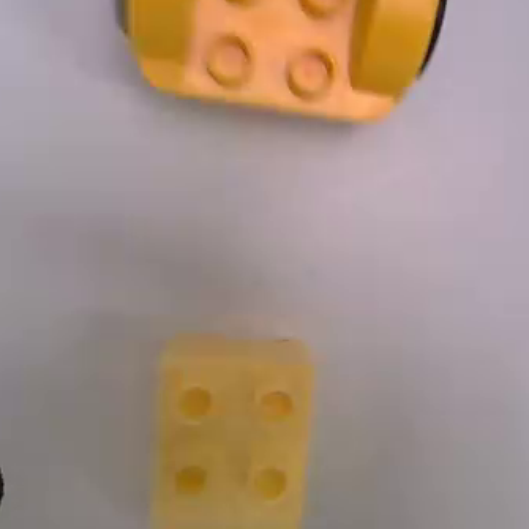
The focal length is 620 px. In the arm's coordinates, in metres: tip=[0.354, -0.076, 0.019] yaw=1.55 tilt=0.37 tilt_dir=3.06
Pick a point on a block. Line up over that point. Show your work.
Block: pixel (236, 397)
Going straight down, the gripper lands at: (288, 397)
Gap right in the image ≈ -0.011 m
Gap up in the image ≈ 0.001 m
Image right, in the arm's axes = (cos(yaw), sin(yaw)) = (cos(1.55), sin(1.55)) = (0.021, 1.000)
Image up, in the arm's axes = (-sin(yaw), cos(yaw)) = (-1.000, 0.021)
Move = gap right × image right + gap up × image up = -0.011 × (0.021, 1.000) + 0.001 × (-1.000, 0.021) = (-0.001, -0.011) m
Goal = tip + move = (0.354, -0.076) + (-0.001, -0.011) = (0.353, -0.087) m
Length of the move = √((-0.001)² + (-0.011)²) = 0.011 m
Lined up before moving (within 0.02 m)? 0.011 < 0.02, so yes
